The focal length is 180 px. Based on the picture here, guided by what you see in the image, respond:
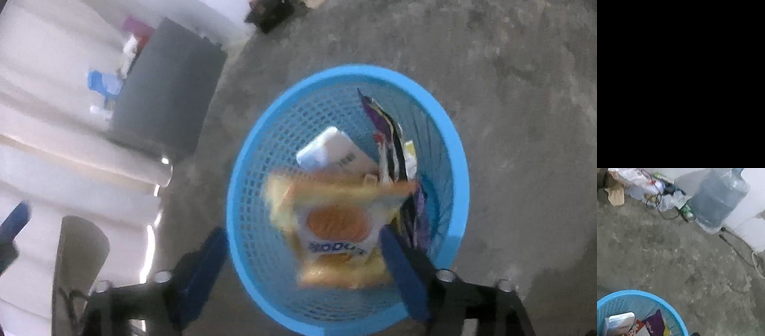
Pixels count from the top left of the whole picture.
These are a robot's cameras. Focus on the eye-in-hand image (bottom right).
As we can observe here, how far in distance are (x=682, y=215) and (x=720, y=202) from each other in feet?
0.788

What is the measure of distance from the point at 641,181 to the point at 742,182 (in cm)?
55.4

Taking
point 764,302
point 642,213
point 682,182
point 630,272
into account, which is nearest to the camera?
point 630,272

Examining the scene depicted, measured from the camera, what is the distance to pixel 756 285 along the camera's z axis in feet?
3.540

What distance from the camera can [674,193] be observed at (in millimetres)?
1045

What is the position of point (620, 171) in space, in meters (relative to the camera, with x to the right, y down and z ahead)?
(-0.297, -0.458, 0.891)

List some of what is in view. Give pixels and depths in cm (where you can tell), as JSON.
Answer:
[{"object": "water jug", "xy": [721, 196]}, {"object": "concrete floor", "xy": [607, 258], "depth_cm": 63.6}, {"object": "purple packet", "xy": [656, 326], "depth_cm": 40.1}, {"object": "white carton", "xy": [620, 322], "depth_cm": 39.1}]

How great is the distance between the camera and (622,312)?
41.1cm

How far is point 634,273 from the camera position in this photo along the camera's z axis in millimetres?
657

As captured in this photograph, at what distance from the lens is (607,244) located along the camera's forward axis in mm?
677

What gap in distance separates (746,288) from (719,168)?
69.0cm

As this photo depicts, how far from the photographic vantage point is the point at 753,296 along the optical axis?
39.04 inches

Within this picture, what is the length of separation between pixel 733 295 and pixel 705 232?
0.414 meters

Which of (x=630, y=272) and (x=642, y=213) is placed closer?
(x=630, y=272)

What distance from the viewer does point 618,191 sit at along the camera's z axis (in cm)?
87.8

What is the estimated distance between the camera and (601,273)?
586 millimetres

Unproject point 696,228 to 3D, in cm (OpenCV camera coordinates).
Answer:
(9.2, -14.1, 107.4)

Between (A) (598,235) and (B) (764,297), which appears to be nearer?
(A) (598,235)
